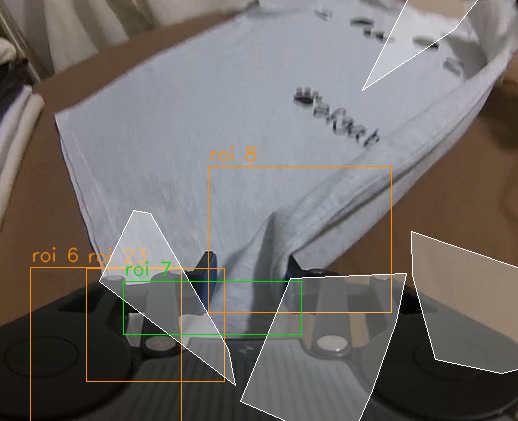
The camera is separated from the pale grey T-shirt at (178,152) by 29.9 cm.
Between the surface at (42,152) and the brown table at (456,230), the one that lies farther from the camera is the surface at (42,152).
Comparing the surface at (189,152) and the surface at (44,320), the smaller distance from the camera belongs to the surface at (44,320).
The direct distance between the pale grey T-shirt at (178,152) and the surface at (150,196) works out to 5.9 cm.
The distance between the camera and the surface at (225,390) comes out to 5.0 cm.
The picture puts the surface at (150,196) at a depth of 27.1 cm.
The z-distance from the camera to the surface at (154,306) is 8.0 cm.
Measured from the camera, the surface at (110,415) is 3.9 cm away.
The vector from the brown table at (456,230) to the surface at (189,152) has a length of 26.4 cm.
